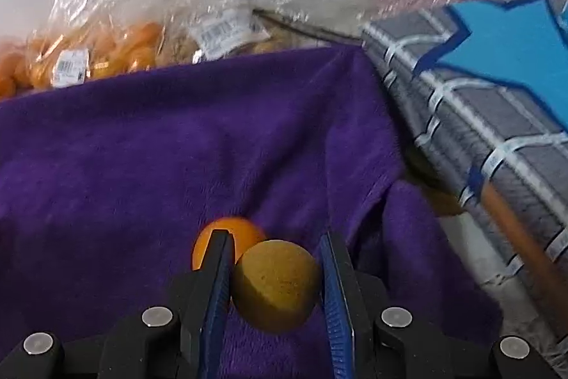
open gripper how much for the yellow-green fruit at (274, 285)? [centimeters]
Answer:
2.5 cm
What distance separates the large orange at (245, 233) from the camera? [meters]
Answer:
0.152 m
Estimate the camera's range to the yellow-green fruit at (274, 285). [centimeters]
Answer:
10.3 cm
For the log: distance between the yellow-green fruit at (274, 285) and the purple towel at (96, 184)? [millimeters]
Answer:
174 mm
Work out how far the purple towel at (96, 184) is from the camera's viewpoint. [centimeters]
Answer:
23.3 cm
